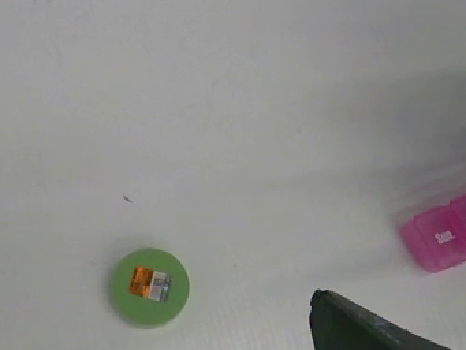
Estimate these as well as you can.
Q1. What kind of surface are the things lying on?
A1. They are on a plain, whitish surface with a few small marks.

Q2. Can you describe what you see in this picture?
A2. A round green object with an orange and white sticker and a pink plastic item marked 'SUN' rest on a pale surface, with a dark gripper part at the bottom edge.

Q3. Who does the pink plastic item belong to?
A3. I can't tell from a photo.

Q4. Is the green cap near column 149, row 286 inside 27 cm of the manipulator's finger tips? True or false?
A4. true

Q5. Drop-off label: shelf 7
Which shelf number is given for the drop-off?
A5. The drop-off is shelf 7.

